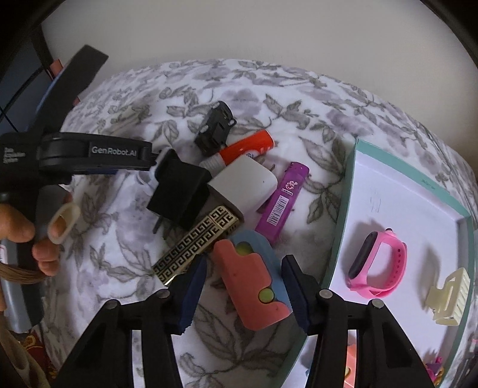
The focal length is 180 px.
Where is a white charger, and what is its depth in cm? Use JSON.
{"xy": [245, 188], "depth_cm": 13.9}
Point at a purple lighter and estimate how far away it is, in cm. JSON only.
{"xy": [284, 200], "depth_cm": 14.9}
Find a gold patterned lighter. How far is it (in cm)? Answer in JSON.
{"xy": [194, 248], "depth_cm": 13.4}
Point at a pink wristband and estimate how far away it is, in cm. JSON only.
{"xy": [376, 263], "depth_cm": 12.3}
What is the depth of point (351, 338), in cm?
10.2
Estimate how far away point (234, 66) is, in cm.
29.1
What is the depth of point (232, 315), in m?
0.124
